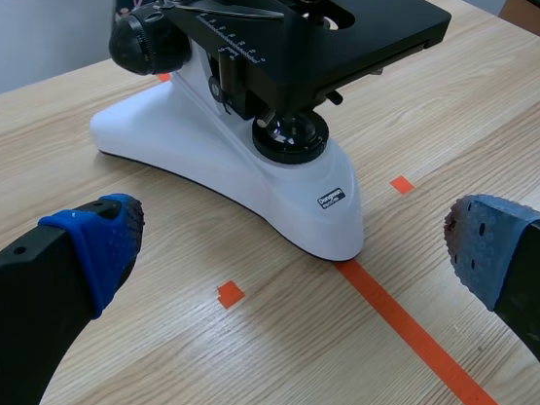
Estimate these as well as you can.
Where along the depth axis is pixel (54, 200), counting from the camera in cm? 38 centimeters.
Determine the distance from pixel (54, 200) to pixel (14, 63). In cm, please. 103 centimeters.
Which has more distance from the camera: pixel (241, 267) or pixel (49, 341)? Pixel (241, 267).
